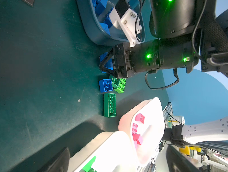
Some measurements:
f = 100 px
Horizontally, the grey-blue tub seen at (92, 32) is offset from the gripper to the left.
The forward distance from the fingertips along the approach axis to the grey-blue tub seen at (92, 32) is 0.210 m.
